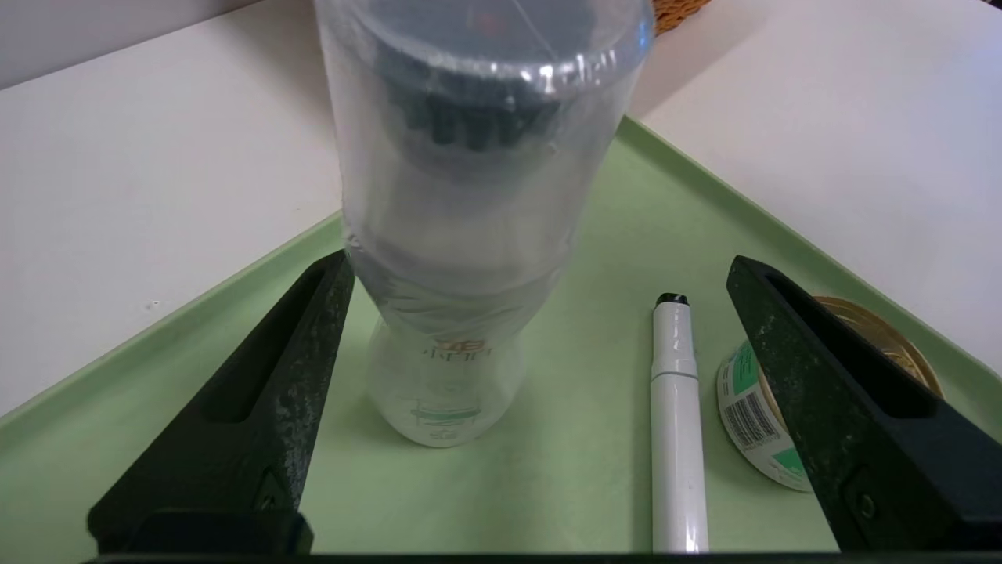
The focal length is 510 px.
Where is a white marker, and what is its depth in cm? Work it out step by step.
Position in the image: (676, 432)
Edge pixels: (651, 424), (699, 422)
Size in the image = √((699 − 651)² + (424 − 422)²) = 48 px
True size ≈ 1.7 cm
Distance from the camera = focal length × true size ÷ size in the image = 510 × 1.7 ÷ 48 = 18.1 cm
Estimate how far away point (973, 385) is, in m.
0.214
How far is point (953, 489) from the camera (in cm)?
6.3
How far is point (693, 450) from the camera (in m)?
0.172
